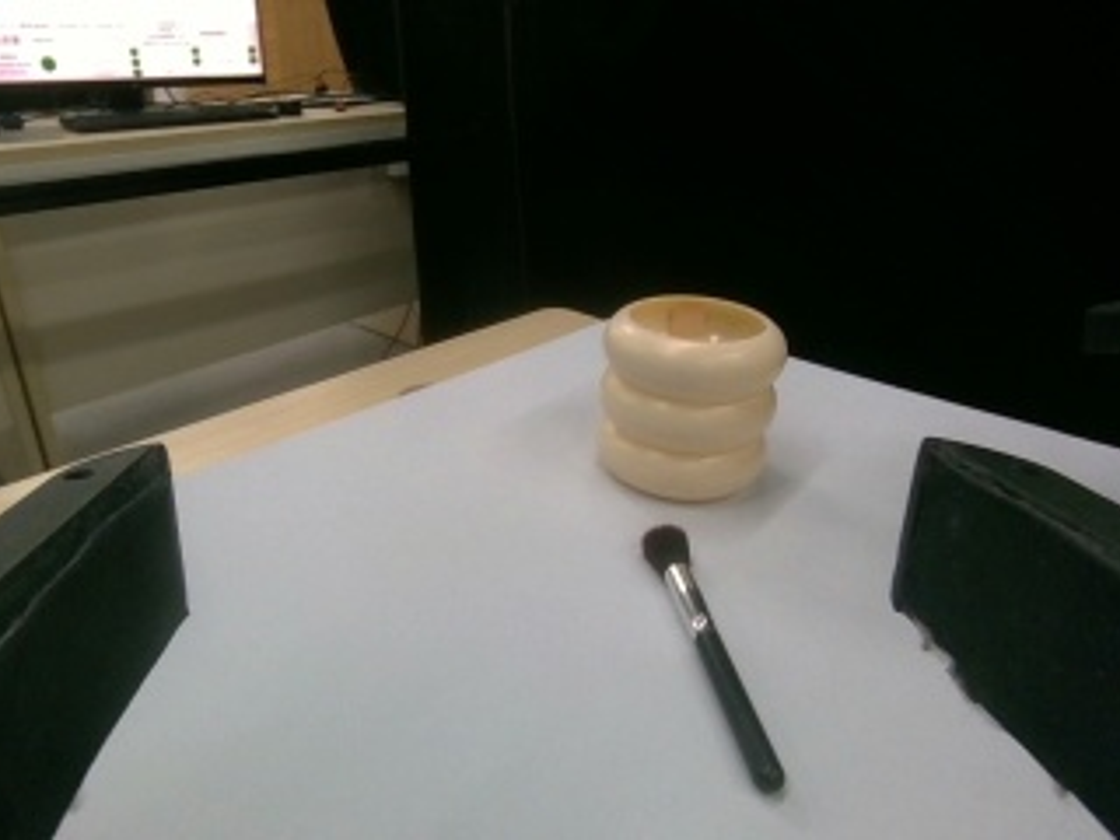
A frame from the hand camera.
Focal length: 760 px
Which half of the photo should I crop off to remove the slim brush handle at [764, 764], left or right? right
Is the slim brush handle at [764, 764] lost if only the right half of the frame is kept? no
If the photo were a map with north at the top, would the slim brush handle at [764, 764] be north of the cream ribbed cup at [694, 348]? no
